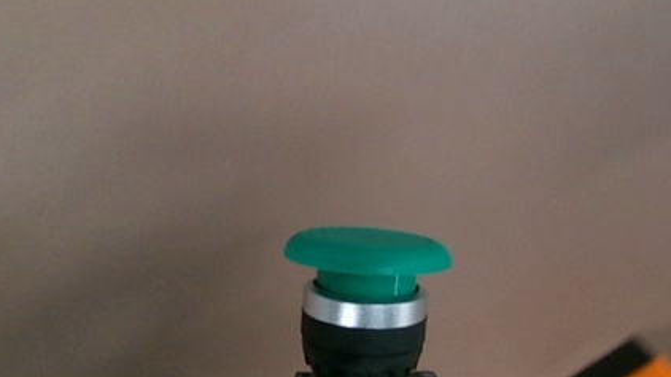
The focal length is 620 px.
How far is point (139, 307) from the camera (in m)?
0.36
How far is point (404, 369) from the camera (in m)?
0.14
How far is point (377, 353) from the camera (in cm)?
13.2
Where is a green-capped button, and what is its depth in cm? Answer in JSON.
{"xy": [364, 264], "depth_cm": 12.9}
